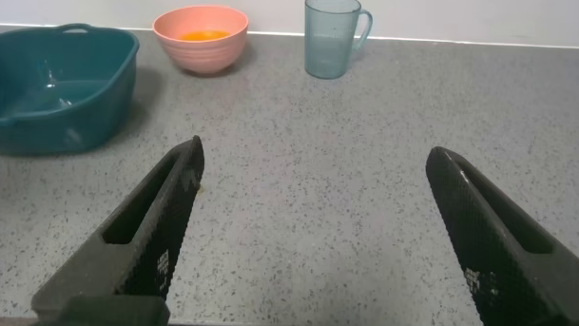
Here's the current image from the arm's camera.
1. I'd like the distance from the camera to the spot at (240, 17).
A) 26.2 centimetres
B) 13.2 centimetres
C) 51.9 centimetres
C) 51.9 centimetres
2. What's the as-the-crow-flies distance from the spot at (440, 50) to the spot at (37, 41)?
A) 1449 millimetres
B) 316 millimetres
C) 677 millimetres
C) 677 millimetres
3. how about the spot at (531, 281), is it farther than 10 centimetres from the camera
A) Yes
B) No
B) No
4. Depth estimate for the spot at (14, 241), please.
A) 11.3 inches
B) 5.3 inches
A) 11.3 inches
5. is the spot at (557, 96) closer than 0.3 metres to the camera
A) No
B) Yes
A) No
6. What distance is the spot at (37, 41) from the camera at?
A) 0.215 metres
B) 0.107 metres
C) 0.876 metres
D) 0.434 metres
D) 0.434 metres
